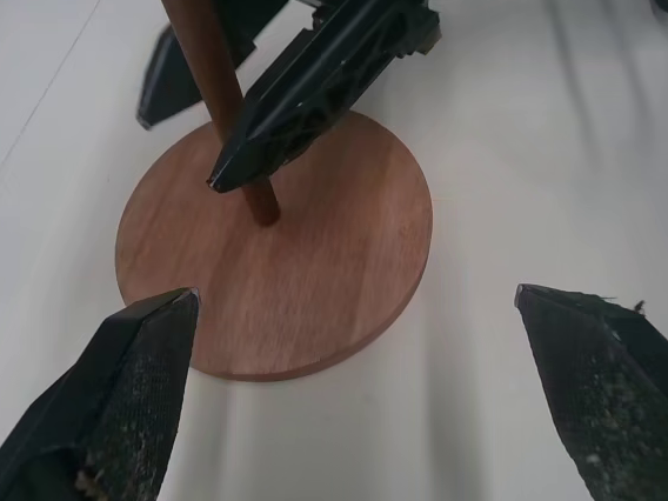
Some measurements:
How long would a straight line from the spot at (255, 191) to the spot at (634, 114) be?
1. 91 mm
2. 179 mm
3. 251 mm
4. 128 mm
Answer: 2
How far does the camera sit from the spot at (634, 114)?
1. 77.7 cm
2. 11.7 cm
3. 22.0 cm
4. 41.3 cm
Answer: 3
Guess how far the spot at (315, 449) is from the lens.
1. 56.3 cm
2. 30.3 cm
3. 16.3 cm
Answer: 3
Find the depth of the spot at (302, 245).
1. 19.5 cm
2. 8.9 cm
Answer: 1
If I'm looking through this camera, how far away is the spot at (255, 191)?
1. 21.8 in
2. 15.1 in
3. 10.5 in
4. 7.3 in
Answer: 4
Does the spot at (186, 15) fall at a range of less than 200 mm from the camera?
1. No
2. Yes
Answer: 2
